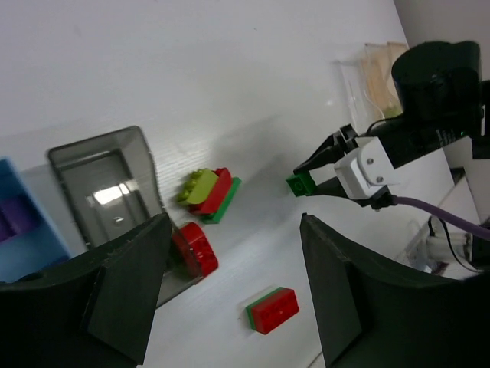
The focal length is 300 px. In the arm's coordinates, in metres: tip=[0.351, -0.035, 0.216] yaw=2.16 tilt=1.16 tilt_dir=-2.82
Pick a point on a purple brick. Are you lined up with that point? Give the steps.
Purple brick: at (21, 216)
Spot straight below the gripper: (137, 237)
Gap right in the image ≈ -0.102 m
Gap up in the image ≈ 0.014 m
Image right, in the arm's axes = (cos(yaw), sin(yaw)) = (cos(2.16), sin(2.16)) = (-0.556, 0.831)
Image up, in the arm's axes = (-sin(yaw), cos(yaw)) = (-0.831, -0.556)
Move = gap right × image right + gap up × image up = -0.102 × (-0.556, 0.831) + 0.014 × (-0.831, -0.556) = (0.045, -0.093) m
Goal = tip + move = (0.351, -0.035) + (0.045, -0.093) = (0.396, -0.128) m
Distance to move = √(0.045² + (-0.093)²) = 0.103 m
Lined up (within 0.02 m)? 0.103 ≥ 0.02, so no
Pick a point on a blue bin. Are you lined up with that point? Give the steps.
Blue bin: at (33, 245)
Spot straight below the gripper: (137, 237)
Gap right in the image ≈ -0.093 m
Gap up in the image ≈ -0.009 m
Image right, in the arm's axes = (cos(yaw), sin(yaw)) = (cos(2.16), sin(2.16)) = (-0.556, 0.831)
Image up, in the arm's axes = (-sin(yaw), cos(yaw)) = (-0.831, -0.556)
Move = gap right × image right + gap up × image up = -0.093 × (-0.556, 0.831) + (-0.009) × (-0.831, -0.556) = (0.059, -0.072) m
Goal = tip + move = (0.351, -0.035) + (0.059, -0.072) = (0.410, -0.107) m
Distance to move = √(0.059² + (-0.072)²) = 0.093 m
Lined up (within 0.02 m)? 0.093 ≥ 0.02, so no
